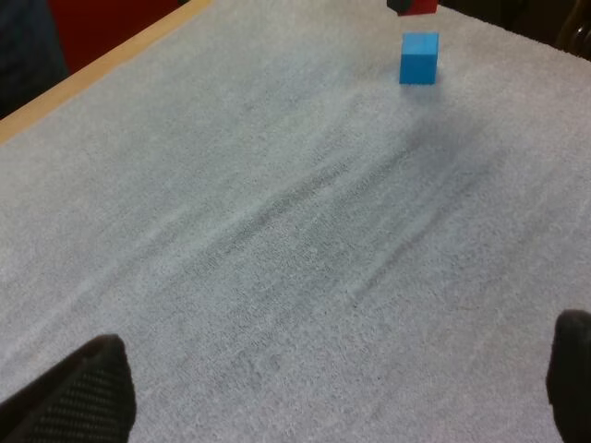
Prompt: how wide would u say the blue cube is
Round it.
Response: 4 cm.

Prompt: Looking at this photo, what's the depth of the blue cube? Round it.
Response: 61 cm.

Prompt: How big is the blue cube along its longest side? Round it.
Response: 6 cm.

